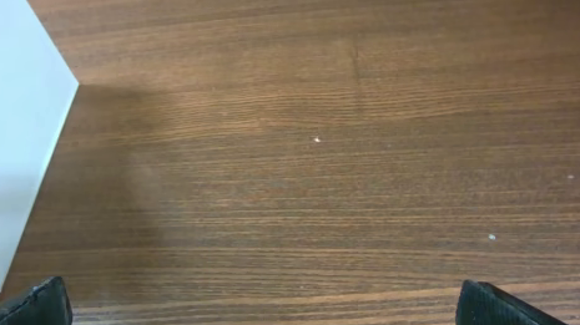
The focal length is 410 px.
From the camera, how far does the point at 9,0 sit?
0.836 feet

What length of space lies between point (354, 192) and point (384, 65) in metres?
0.12

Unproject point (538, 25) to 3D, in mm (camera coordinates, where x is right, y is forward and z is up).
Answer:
(204, 335, 113)

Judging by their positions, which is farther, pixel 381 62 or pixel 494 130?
pixel 381 62

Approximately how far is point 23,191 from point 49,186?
0.069 ft

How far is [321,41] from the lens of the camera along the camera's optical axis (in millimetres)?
346

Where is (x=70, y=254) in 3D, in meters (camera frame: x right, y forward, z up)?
(-0.132, 0.239, -0.056)

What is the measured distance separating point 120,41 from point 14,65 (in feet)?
0.43

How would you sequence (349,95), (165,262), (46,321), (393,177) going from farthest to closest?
(349,95) > (393,177) > (165,262) > (46,321)

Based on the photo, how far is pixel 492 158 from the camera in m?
0.26

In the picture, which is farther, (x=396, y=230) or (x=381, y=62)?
(x=381, y=62)

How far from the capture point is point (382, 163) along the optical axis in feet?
0.86

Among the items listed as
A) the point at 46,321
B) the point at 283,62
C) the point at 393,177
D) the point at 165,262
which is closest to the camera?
the point at 46,321

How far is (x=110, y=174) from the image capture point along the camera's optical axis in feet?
0.90

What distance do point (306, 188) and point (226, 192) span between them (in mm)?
51

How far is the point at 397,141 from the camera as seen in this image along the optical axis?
27.2 cm

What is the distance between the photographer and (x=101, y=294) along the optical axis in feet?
0.73

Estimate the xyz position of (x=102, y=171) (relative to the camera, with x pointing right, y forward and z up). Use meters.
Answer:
(-0.131, 0.277, -0.006)

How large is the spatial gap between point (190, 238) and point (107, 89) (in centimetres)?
16.9

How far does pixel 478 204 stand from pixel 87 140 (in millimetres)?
271

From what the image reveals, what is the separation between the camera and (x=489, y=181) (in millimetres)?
247

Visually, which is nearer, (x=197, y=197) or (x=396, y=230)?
(x=396, y=230)

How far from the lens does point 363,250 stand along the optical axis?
22.6 cm
